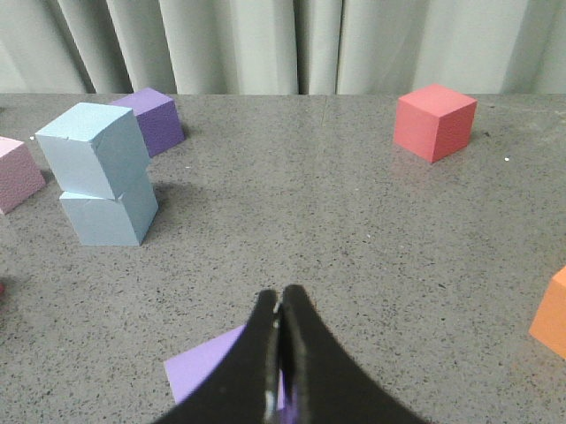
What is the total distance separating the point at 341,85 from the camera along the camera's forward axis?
65.1cm

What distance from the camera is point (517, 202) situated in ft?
1.434

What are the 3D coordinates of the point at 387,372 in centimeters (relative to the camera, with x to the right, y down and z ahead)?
(7.6, 12.1, 31.1)

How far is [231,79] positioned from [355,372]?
67.8cm

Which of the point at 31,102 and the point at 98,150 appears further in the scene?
the point at 31,102

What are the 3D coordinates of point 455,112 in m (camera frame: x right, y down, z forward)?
(0.188, -0.096, 0.472)

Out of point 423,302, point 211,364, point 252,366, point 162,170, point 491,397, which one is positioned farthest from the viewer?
point 162,170

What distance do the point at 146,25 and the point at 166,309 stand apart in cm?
48.7

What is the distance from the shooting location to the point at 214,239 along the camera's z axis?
429 millimetres

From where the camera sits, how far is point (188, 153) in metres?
0.556

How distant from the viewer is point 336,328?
1.120 ft

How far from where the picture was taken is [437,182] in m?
0.472

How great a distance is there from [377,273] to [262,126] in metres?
0.291

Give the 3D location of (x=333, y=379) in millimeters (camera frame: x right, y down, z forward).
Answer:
(9, 30, 73)

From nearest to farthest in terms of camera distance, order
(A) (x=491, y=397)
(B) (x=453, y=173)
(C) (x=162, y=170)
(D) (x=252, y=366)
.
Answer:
(D) (x=252, y=366), (A) (x=491, y=397), (B) (x=453, y=173), (C) (x=162, y=170)

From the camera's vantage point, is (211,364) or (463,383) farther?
(463,383)

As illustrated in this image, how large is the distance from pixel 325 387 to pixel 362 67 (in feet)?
2.007

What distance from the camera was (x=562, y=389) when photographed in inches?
11.47

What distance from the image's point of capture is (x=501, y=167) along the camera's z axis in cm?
48.4

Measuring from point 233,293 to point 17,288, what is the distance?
0.200m

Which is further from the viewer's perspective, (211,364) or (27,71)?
(27,71)

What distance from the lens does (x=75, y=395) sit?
0.316 m

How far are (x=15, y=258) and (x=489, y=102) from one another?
0.600 meters
